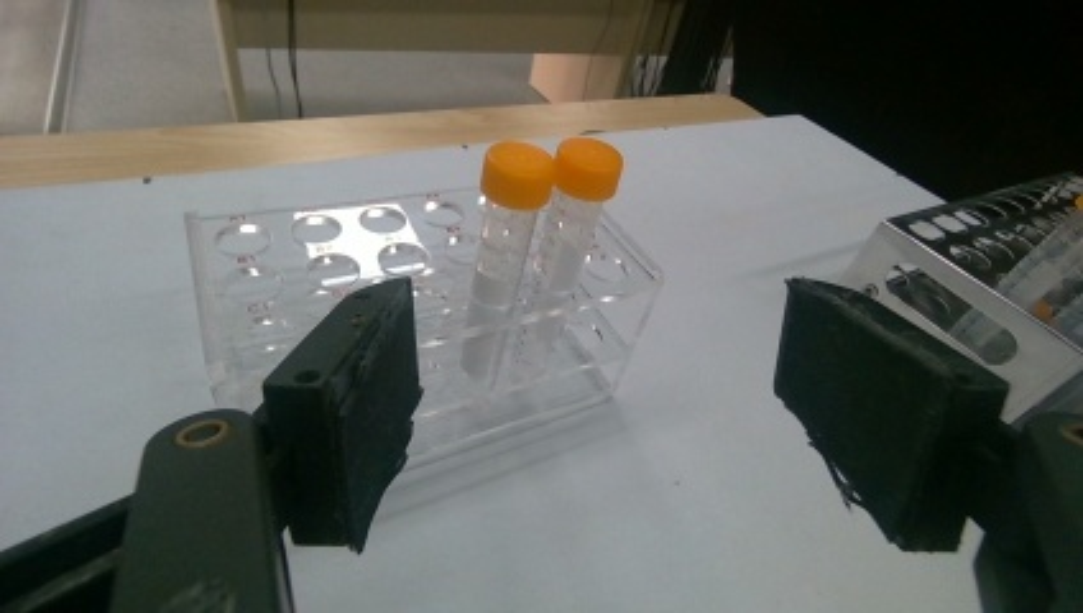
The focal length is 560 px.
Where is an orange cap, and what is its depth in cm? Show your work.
Pixel: (517, 169)
Endpoints: (484, 171), (550, 179)
Apparent size = sqrt((550 - 484)^2 + (179 - 171)^2) = 66 px
True size: about 1.9 cm
Depth = focal length * true size / apparent size = 560 * 1.9 / 66 = 16.1 cm
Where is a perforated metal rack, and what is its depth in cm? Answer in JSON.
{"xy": [938, 256], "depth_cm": 26.5}
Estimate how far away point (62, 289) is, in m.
0.247
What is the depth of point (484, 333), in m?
0.185
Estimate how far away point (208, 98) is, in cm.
177.9
